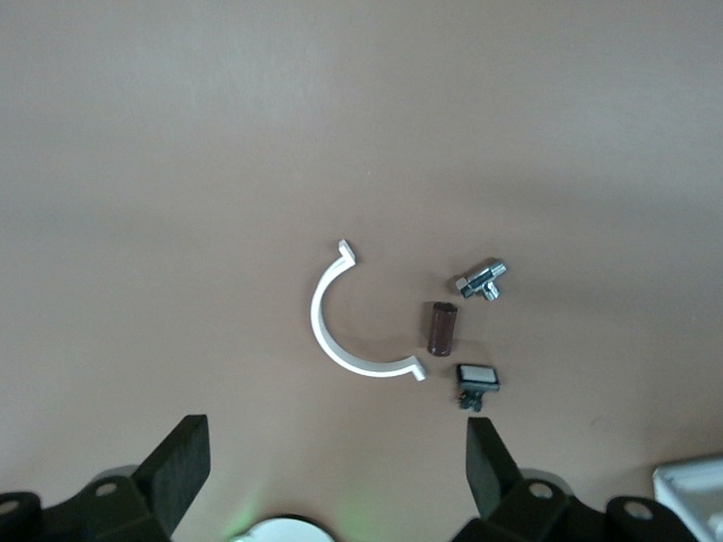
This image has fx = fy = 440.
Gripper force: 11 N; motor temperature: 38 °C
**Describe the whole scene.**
Several small objects lie on a smooth beige-grey surface: a white C-shaped piece, a shiny metal fitting, a dark brown cylinder and a small dark part with a pale top. Two black gripper fingers reach in from the bottom edge. Part of a white tray-like object shows in the lower right corner, and part of a round white object shows at the bottom.

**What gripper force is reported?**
11 N

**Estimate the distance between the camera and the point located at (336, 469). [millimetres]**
Measured from the camera, the point located at (336, 469) is 633 mm away.

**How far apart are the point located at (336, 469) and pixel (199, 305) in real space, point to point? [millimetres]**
The vector from the point located at (336, 469) to pixel (199, 305) has a length of 305 mm.

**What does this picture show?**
A robot gripper's black fingers are near a few small parts, including a white curved piece and a dark brown cylinder, lying on a plain beige-grey surface.

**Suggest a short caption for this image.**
Small parts before a robot gripper

